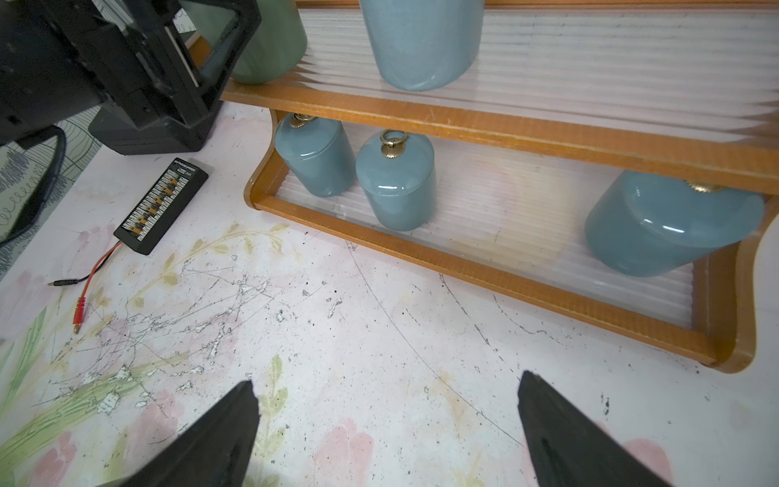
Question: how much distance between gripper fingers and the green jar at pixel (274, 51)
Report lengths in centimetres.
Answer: 24.4 centimeters

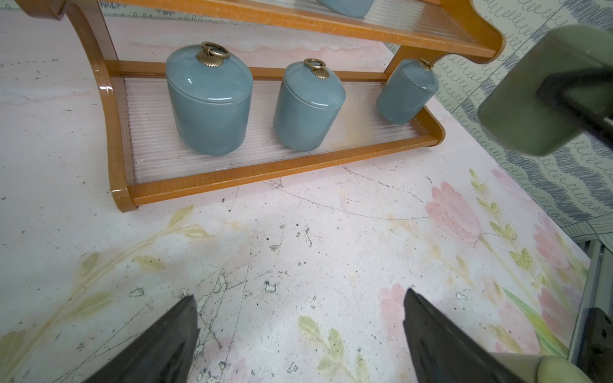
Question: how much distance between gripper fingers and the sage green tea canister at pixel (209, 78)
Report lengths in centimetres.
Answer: 18.1 centimeters

